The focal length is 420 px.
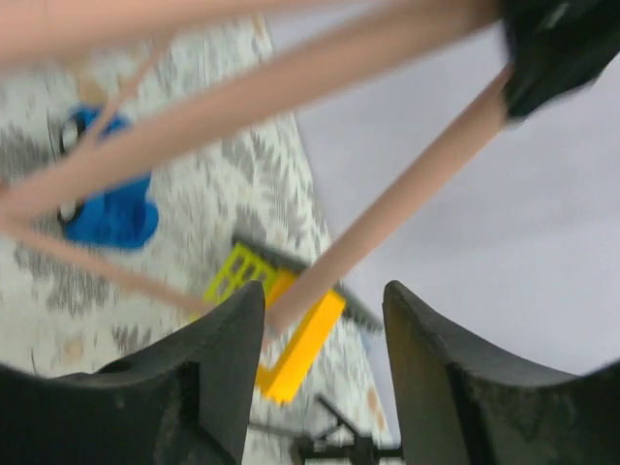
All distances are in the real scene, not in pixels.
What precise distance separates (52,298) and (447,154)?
0.24 meters

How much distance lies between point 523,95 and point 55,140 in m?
0.28

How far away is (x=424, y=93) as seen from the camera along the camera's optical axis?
561 millimetres

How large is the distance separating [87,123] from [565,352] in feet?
1.99

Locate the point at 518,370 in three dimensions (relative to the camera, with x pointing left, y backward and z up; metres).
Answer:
(-0.033, -0.065, -0.022)

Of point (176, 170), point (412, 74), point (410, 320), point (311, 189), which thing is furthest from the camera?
point (311, 189)

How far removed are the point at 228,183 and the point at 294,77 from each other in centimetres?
31.9

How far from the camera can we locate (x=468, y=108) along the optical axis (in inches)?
5.07

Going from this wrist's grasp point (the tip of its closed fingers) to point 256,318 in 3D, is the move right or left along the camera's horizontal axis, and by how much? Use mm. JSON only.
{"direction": "left", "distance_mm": 21}

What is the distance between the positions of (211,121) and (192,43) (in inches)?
13.82

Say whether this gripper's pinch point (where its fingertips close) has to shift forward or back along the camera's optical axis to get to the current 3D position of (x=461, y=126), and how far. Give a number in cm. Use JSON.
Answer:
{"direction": "back", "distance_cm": 1.9}

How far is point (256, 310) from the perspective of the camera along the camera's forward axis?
0.433ft

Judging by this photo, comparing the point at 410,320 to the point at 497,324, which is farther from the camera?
the point at 497,324

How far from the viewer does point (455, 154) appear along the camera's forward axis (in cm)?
13.3

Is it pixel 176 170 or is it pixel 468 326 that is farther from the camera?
pixel 468 326

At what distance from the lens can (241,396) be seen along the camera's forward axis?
0.11 metres

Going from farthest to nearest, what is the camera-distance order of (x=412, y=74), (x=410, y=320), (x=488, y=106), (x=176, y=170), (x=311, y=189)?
(x=311, y=189) → (x=412, y=74) → (x=176, y=170) → (x=488, y=106) → (x=410, y=320)

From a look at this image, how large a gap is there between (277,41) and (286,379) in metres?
0.50

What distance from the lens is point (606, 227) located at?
502 mm

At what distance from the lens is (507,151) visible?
0.53m

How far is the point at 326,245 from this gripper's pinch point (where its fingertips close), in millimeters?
481

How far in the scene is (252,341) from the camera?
124mm

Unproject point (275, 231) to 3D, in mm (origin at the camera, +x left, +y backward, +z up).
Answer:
(41, -506, 2)

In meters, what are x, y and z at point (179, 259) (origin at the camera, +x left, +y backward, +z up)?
(0.108, -0.353, -0.022)

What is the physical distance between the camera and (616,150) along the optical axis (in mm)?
484

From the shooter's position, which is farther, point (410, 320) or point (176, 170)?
point (176, 170)

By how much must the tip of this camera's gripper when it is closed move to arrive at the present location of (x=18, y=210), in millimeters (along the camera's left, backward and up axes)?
(141, -51, 30)
